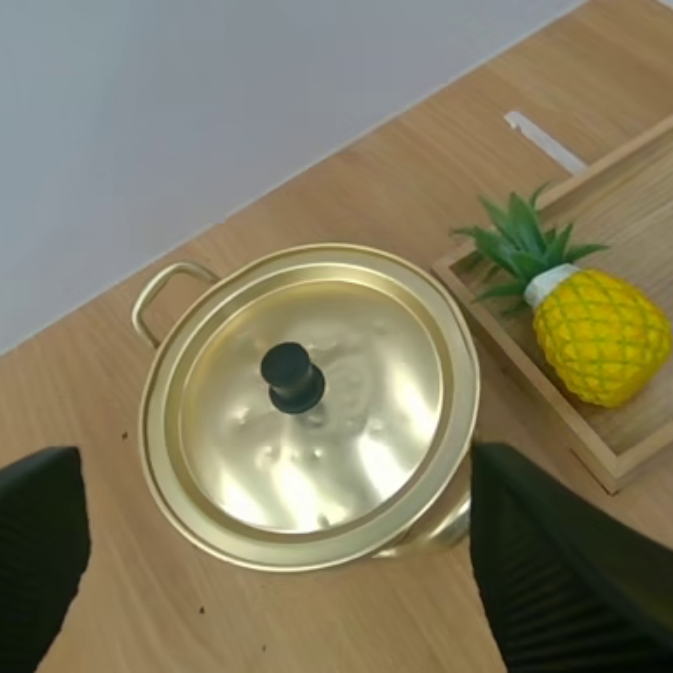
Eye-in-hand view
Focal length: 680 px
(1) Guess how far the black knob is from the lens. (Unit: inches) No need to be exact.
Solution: Roughly 12 inches.
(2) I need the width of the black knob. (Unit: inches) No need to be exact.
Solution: Roughly 1 inch.
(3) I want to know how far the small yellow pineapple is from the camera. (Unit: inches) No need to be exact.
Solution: Roughly 13 inches.
